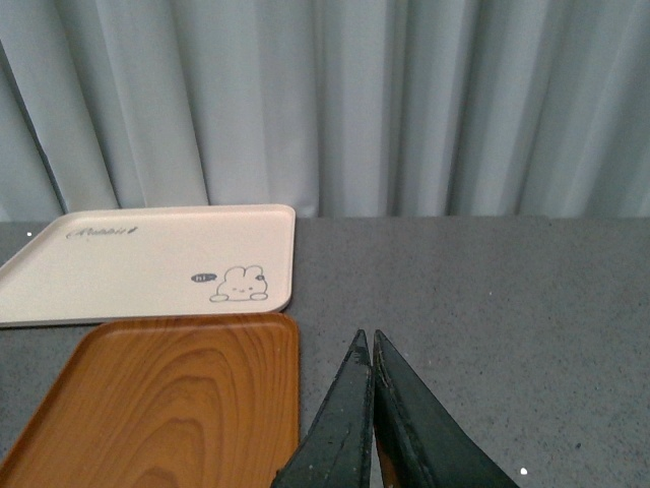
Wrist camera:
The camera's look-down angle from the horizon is 31 deg.
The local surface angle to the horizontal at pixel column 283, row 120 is 86 deg.
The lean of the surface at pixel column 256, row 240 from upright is 89 deg.
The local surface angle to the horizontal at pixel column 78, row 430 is 1 deg.
